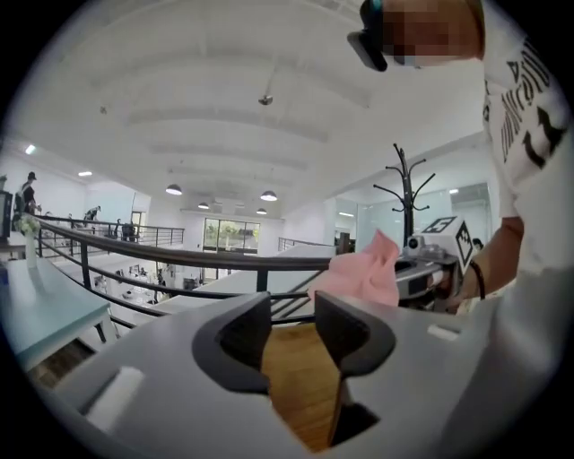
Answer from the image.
What depth does the camera see the spot at column 193, row 243 at (feet)? -> 20.0
please estimate depth for the spot at column 368, row 235
(Unit: feet) -> 13.1
Estimate depth: the spot at column 311, row 103. (Unit: feet) -> 6.8
Camera-to-spot at column 204, row 142 range (feet)? -> 10.4
Looking at this photo, what's the depth of the spot at column 399, row 152 (feet)? -> 1.9
In terms of distance to the camera, which is greater: the spot at column 204, row 140 or the spot at column 210, row 295? -> spot at column 204, row 140
